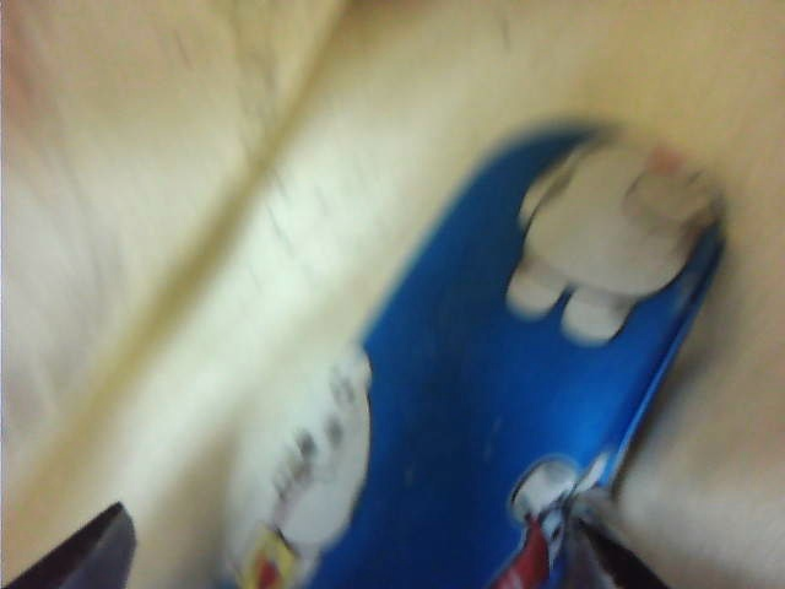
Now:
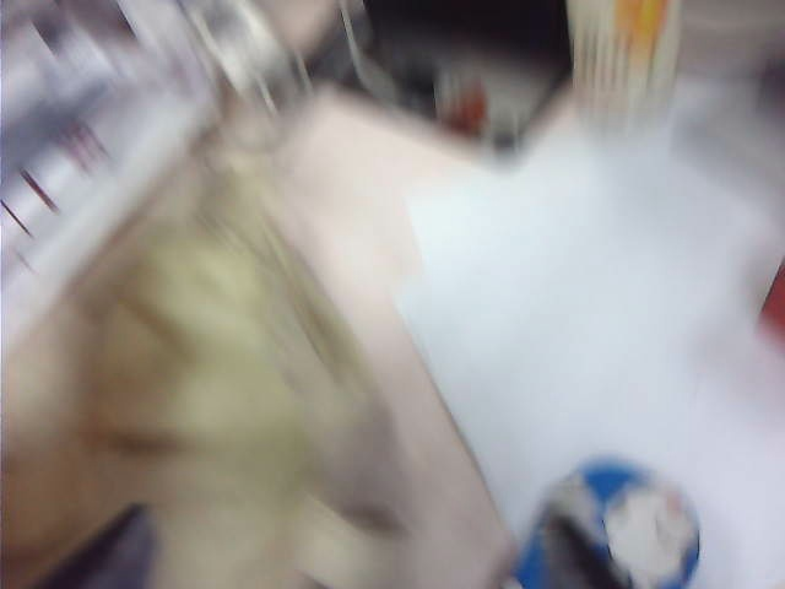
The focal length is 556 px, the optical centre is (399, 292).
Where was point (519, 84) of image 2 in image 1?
out of view
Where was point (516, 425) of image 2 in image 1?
out of view
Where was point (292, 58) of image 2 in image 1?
out of view
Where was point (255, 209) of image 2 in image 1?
out of view
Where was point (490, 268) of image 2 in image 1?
out of view
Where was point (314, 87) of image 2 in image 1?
out of view
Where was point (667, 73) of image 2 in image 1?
out of view
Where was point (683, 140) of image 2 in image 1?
out of view
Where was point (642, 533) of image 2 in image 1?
out of view
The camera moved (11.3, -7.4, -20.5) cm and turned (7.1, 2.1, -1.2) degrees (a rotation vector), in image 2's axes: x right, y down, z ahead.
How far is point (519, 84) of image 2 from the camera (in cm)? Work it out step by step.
Match in image 1: out of view, so can't triangulate
Depth by eye ≈ 45.2 cm
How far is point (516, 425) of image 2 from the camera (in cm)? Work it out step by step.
Match in image 1: out of view, so can't triangulate
Depth by eye ≈ 31.9 cm
